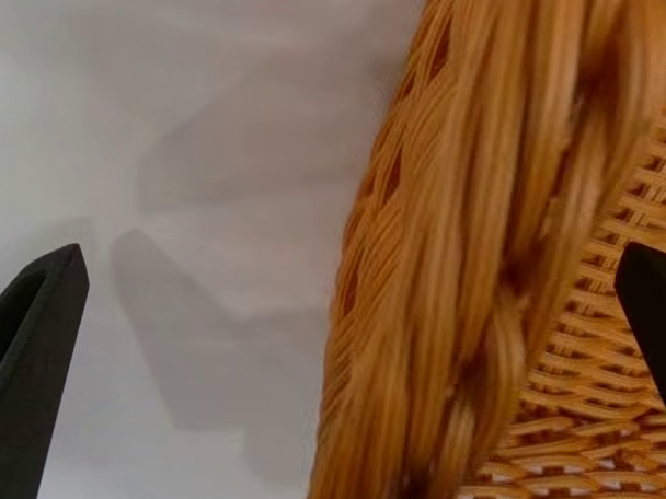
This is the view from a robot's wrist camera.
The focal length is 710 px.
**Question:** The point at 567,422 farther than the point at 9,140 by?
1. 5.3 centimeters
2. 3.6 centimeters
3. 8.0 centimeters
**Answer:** 1

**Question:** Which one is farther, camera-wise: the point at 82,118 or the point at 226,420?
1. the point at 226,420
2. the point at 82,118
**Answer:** 1

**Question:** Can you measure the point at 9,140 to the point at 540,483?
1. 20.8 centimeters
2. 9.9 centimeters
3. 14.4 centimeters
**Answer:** 3

